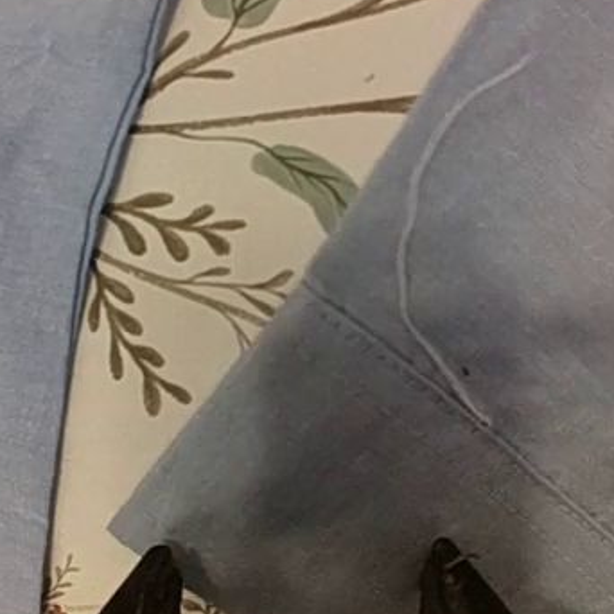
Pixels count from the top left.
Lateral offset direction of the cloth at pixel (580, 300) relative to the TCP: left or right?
Looks like right.
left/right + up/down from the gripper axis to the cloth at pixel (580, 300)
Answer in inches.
The gripper should go 1.9 inches right and 1.6 inches up.
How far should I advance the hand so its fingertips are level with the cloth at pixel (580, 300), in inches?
That'd be 0.8 inches.
